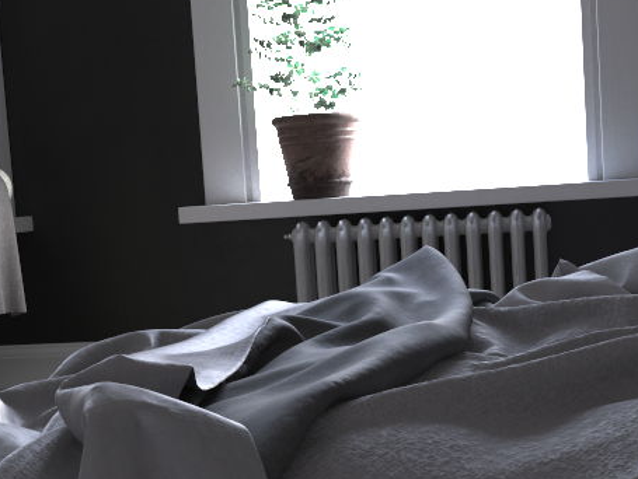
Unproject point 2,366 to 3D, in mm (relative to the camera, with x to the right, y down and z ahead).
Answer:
(-1458, 584, 5689)

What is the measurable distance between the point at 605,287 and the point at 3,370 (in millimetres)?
3893

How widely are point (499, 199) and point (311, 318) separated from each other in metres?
2.90

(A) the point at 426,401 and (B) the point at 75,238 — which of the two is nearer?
(A) the point at 426,401

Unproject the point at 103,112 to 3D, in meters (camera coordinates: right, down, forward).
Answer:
(-0.96, -0.56, 5.55)

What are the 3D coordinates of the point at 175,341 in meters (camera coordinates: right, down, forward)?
(-0.28, 0.20, 2.41)

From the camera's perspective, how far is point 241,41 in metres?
5.30

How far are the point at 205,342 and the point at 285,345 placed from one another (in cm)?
22

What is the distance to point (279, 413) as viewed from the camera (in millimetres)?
1375

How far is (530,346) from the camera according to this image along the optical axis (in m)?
2.16

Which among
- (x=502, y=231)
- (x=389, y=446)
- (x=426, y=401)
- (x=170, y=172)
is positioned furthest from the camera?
(x=170, y=172)

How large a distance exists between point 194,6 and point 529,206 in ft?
5.38

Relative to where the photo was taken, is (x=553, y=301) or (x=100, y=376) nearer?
(x=100, y=376)

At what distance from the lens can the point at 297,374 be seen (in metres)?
1.67

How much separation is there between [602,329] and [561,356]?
1.59ft

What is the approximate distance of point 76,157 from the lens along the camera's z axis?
220 inches

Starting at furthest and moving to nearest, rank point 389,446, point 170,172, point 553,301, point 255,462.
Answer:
point 170,172
point 553,301
point 389,446
point 255,462

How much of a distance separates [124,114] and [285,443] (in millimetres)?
4361

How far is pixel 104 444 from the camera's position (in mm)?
1204

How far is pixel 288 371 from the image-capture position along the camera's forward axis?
1.74 meters

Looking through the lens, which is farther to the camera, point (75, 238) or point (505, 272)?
point (75, 238)

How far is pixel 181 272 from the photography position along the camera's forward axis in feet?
18.1

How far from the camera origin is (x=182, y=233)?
5514 millimetres
